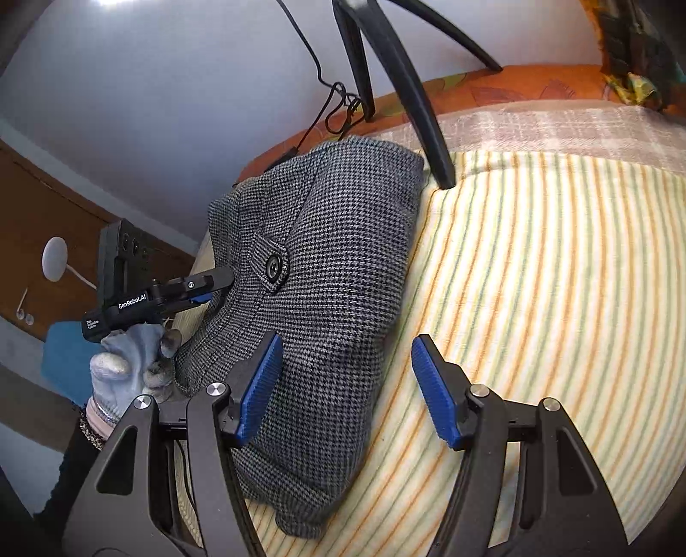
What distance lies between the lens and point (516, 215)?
138mm

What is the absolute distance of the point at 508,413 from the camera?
0.066m

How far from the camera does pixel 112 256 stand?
0.204 meters

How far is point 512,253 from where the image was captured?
133 millimetres

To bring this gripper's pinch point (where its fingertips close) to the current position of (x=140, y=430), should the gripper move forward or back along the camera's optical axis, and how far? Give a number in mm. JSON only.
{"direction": "back", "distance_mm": 79}

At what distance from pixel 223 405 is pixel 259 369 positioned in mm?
22

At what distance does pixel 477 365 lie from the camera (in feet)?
0.402

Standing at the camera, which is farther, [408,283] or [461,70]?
[461,70]

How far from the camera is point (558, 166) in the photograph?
0.413 ft

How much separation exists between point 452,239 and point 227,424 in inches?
6.21

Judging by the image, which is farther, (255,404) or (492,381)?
(492,381)

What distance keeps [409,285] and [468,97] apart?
223 mm

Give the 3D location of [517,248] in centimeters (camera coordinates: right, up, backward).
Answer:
(10.3, 1.4, -13.1)

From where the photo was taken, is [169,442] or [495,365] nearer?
[169,442]

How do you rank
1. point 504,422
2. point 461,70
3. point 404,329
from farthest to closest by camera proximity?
point 461,70, point 404,329, point 504,422

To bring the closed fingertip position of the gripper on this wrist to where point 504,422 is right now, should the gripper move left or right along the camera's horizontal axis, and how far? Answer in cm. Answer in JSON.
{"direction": "right", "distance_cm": 4.6}

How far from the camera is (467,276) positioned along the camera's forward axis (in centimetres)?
14.6

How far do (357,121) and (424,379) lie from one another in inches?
12.77

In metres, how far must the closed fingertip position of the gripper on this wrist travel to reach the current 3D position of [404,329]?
0.048

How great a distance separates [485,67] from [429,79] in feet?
0.263

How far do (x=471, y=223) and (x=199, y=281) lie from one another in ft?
0.712

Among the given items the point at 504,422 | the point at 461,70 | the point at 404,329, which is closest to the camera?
the point at 504,422

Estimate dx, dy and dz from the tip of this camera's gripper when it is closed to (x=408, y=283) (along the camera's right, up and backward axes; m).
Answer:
(0.042, 0.029, -0.040)

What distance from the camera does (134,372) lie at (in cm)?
18.4

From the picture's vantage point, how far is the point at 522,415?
0.205 ft

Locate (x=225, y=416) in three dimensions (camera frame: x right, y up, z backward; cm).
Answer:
(-3.6, -4.4, -6.8)

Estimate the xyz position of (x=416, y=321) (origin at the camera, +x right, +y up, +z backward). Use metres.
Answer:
(0.045, -0.029, -0.156)
